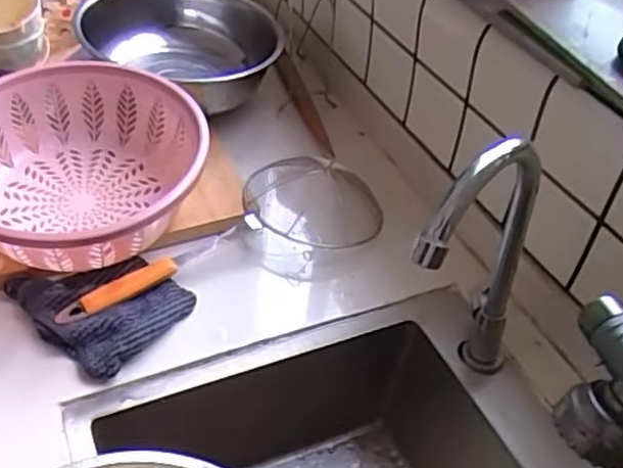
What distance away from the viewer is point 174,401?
0.689 metres

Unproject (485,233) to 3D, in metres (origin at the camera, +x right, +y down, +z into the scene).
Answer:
(0.202, 0.000, 0.863)

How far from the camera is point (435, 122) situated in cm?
89.9

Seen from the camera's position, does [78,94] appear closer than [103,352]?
No

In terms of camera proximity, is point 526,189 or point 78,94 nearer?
point 526,189

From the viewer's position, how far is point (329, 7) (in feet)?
3.383

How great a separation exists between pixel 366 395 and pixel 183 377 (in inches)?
9.98

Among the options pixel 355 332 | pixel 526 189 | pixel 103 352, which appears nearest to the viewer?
pixel 526 189

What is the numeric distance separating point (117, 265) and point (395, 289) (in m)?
0.311

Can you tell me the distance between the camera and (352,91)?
3.434 feet

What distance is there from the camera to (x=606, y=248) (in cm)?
69.8

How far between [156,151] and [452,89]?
0.370 metres

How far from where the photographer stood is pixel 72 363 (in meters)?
0.687

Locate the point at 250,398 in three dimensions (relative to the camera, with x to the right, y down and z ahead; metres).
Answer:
(-0.067, 0.176, 0.743)

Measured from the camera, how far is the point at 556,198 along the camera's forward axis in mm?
687

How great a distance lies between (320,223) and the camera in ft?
2.703

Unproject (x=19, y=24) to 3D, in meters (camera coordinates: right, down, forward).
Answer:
(-0.397, -0.286, 0.905)

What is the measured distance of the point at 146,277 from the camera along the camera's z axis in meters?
0.739

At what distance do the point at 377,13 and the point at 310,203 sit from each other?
0.279 metres

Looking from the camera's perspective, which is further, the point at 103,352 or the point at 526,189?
the point at 103,352

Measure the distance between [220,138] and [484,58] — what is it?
1.138 ft

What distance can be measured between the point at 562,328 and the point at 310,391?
0.273 meters

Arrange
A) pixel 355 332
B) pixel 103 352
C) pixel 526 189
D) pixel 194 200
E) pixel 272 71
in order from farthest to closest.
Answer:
pixel 272 71, pixel 194 200, pixel 355 332, pixel 103 352, pixel 526 189
